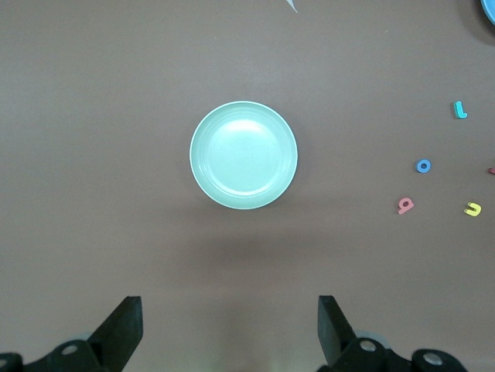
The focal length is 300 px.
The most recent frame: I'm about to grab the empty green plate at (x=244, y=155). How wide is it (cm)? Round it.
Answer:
I'd estimate 20 cm.
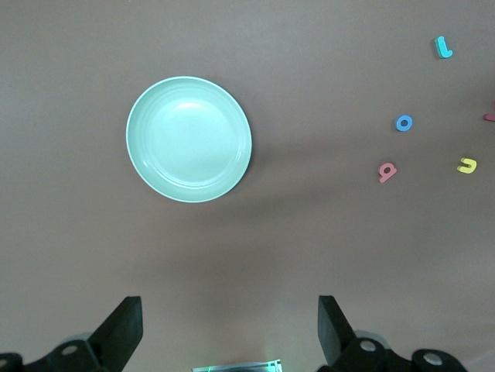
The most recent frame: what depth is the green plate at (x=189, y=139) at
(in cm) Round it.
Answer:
It's 49 cm away.
